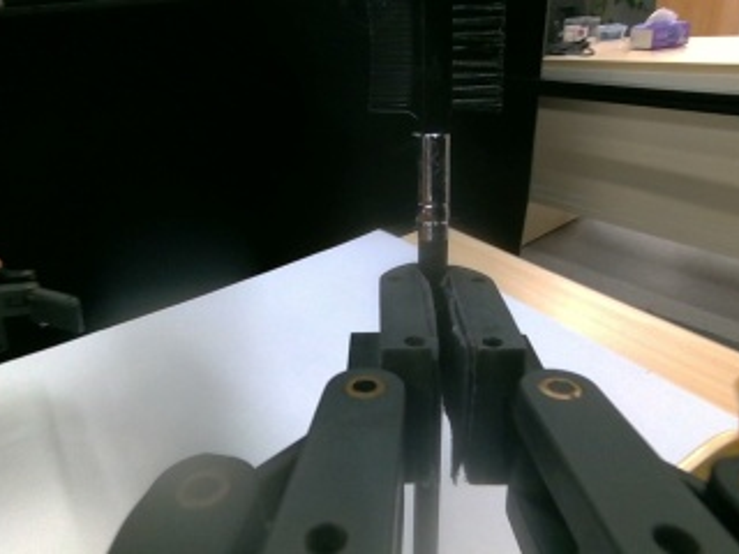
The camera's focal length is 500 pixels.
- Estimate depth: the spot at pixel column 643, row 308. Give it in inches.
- Its depth is about 59.9 in.
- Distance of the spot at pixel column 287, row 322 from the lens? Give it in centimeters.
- I'd say 51.7 cm.
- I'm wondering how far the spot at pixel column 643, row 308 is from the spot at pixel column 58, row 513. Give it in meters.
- Roughly 1.587 m in a straight line.
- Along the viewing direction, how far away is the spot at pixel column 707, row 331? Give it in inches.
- That's 54.2 in.
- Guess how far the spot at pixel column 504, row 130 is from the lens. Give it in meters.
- Approximately 1.253 m.
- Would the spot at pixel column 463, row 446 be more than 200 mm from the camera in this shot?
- No.
